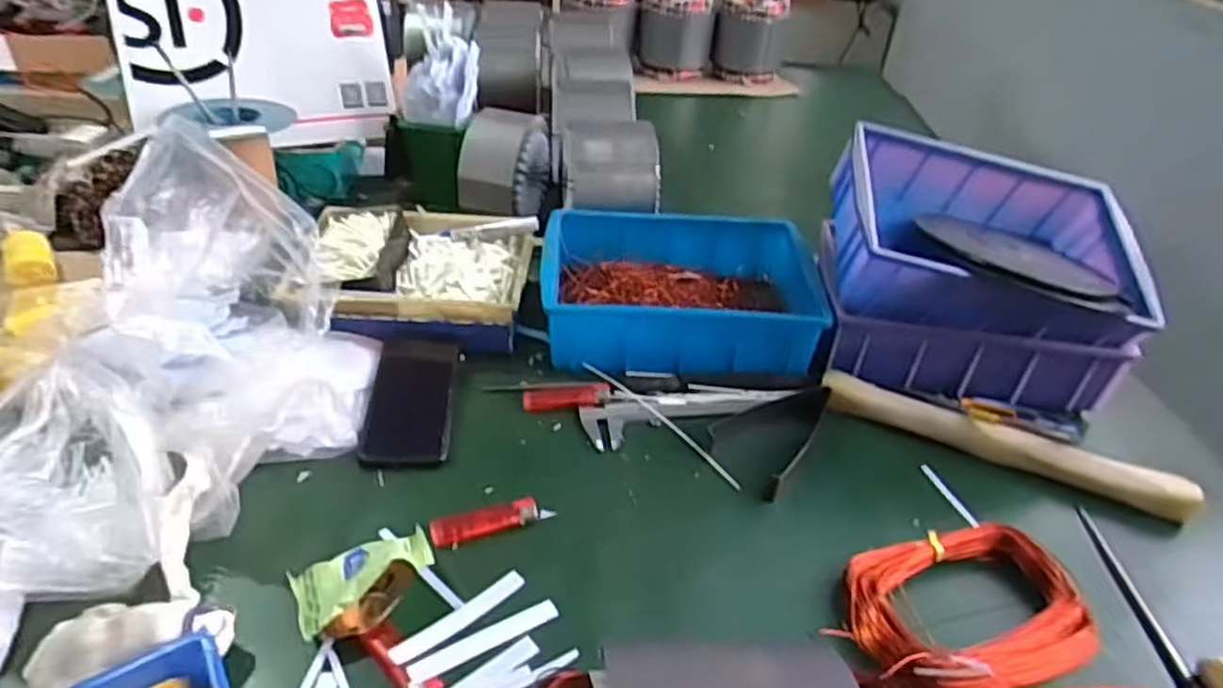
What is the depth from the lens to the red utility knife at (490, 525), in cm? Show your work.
Opposite edges: (432, 545), (553, 511)
Real size across the view ≈ 10.1 cm
Size in the image = √((553 − 432)² + (545 − 511)²) = 126 px
Focal length ≈ 740 px
Depth = focal length × real size / size in the image = 740 × 10.1 / 126 = 59.3 cm
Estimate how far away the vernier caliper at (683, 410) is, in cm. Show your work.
Opposite edges: (596, 450), (788, 392)
Real size across the view ≈ 19.6 cm
Size in the image = √((788 − 596)² + (450 − 392)²) = 201 px
Depth = focal length × real size / size in the image = 740 × 19.6 / 201 = 72.2 cm
